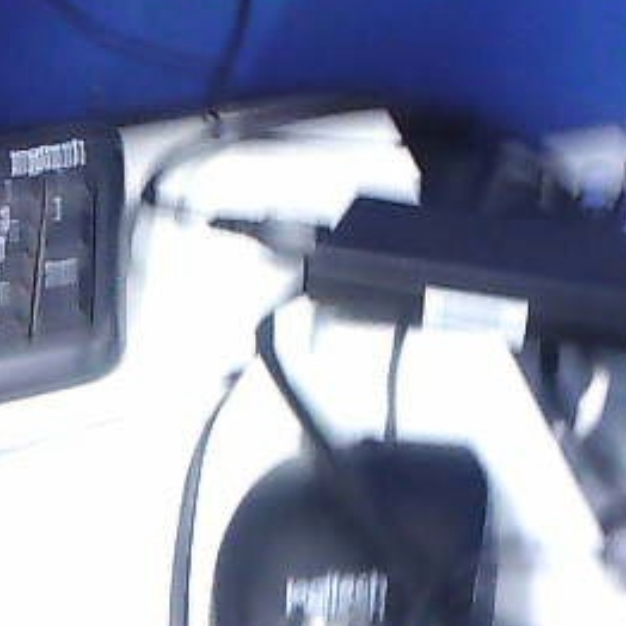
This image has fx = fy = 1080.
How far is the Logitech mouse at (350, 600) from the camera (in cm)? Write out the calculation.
Actual size ≈ 5.7 cm
Edge pixels: (213, 587), (493, 615)
Size in pixels = √((493 - 213)² + (615 - 587)²) = 281 px
Distance from the camera = focal length × actual size / size in pixels = 1080 × 5.7 / 281 = 21.9 cm
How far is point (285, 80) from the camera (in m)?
0.58
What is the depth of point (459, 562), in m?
0.22
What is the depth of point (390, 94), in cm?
59.2
